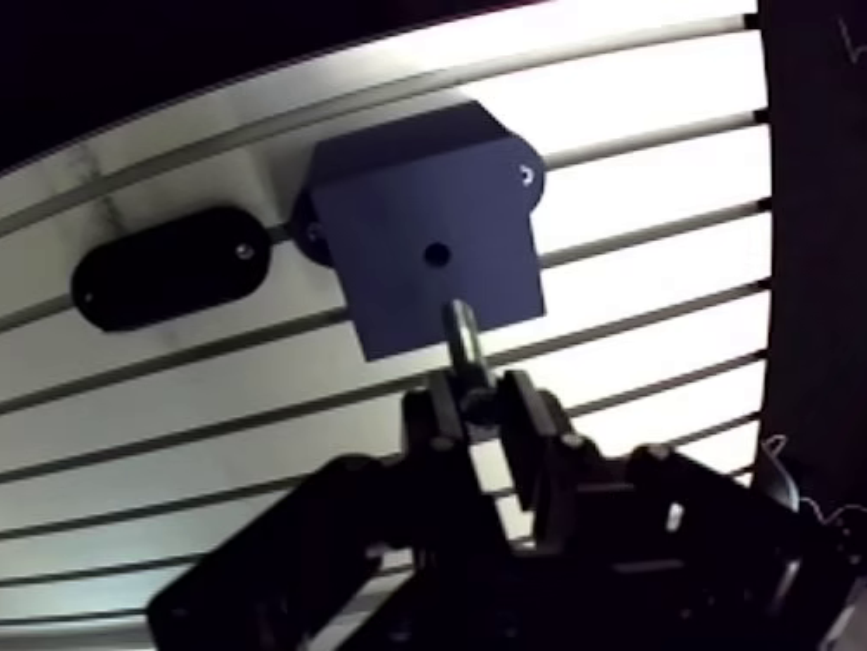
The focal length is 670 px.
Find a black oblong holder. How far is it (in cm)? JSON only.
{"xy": [187, 265], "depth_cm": 30.3}
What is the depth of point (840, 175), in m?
1.285
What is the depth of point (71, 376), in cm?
34.4
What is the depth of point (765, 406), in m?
1.621
